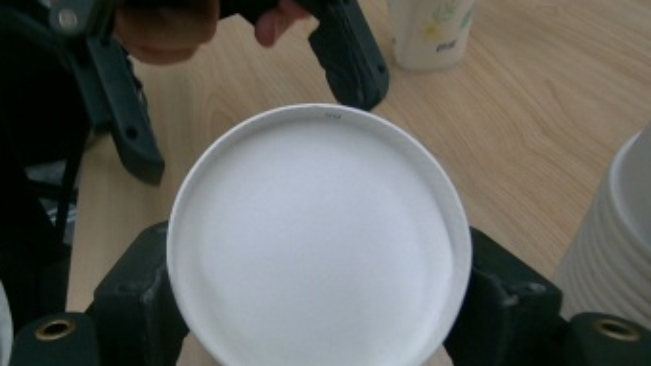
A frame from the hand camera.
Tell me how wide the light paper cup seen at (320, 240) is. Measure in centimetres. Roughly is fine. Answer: 5
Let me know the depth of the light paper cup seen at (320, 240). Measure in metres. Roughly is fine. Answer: 0.08
